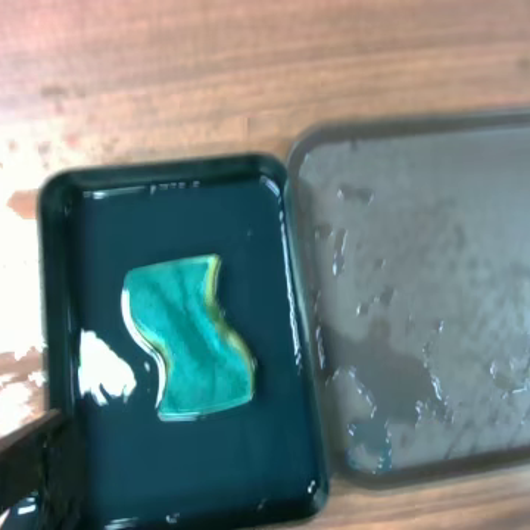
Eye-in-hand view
Q1. left or right to line up w/ the green sponge at (x=171, y=314)? Reply in plain English.
A1. Left.

Q2. How far in the gripper's pointing direction does the green sponge at (x=171, y=314) lie beyond the fingertips? Reply in plain English.
A2. Roughly 22.4 centimeters.

